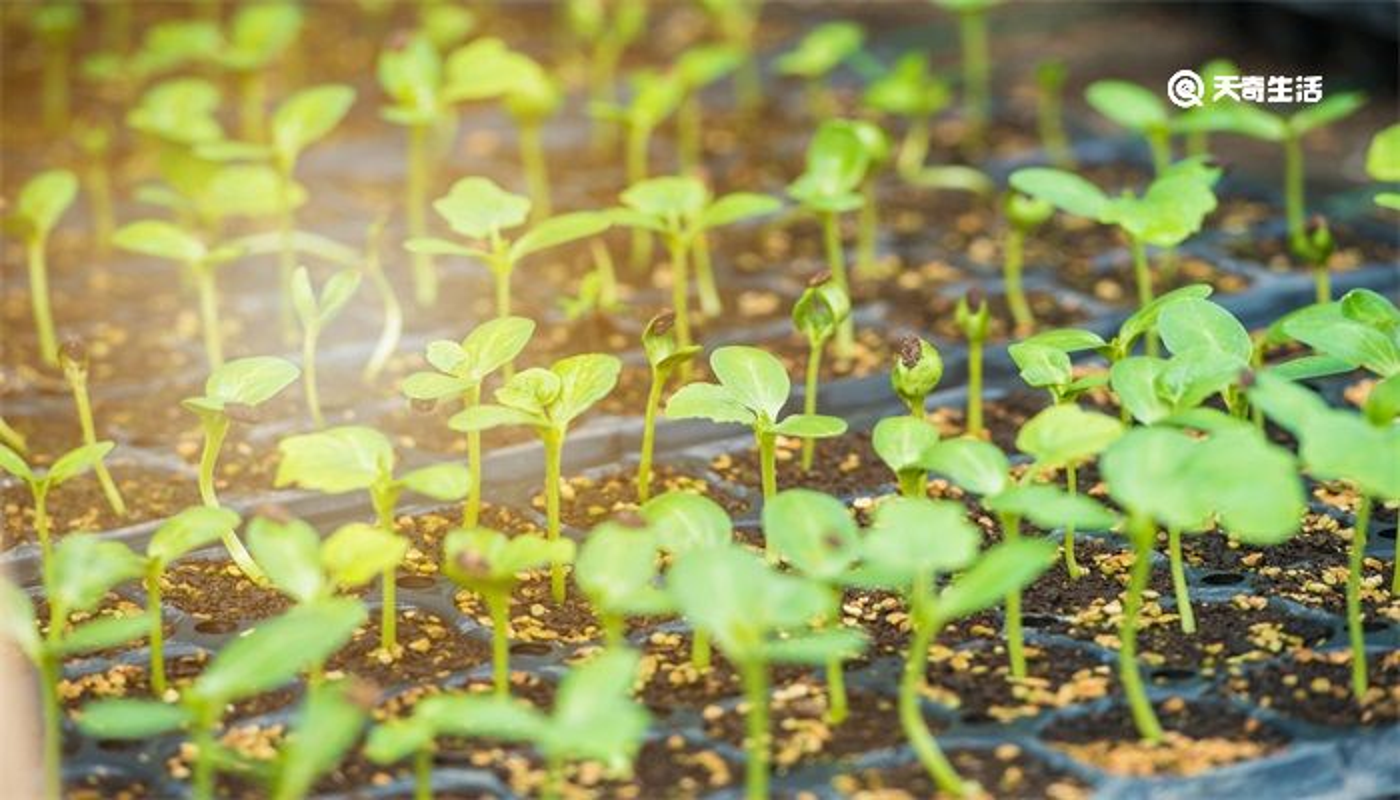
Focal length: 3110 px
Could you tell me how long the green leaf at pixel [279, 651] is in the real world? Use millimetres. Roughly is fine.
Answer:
36 mm
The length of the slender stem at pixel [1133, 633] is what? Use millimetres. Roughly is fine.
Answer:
47 mm
